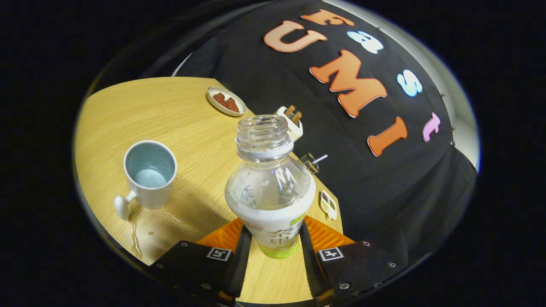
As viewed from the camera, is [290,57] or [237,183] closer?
[237,183]

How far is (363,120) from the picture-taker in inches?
22.61

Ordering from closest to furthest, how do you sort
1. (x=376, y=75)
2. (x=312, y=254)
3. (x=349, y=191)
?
(x=312, y=254) → (x=376, y=75) → (x=349, y=191)

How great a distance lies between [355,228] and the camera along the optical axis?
830mm

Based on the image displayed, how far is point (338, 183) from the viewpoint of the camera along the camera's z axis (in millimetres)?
756

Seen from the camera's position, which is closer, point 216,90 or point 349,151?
point 216,90

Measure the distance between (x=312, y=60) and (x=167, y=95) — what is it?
653 millimetres

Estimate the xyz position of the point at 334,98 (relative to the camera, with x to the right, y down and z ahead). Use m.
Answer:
(0.274, -0.328, 0.564)

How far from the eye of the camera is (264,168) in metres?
0.08

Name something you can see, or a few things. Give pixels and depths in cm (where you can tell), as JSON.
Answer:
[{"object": "bottle", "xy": [270, 187], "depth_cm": 8.1}, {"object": "cup", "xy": [149, 174]}, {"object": "toaster", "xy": [291, 121]}, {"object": "plate", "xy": [226, 101], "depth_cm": 55.0}]

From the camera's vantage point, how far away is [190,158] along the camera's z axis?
10.71 inches

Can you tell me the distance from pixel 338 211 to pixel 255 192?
747 millimetres

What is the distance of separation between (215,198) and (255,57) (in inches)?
29.78

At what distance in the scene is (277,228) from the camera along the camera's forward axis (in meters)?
0.08

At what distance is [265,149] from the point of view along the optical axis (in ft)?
0.24

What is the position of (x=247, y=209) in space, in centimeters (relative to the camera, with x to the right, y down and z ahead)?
(-1.8, 3.5, 7.9)

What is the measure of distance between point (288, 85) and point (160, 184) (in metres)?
0.66

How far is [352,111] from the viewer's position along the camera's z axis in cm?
57.1
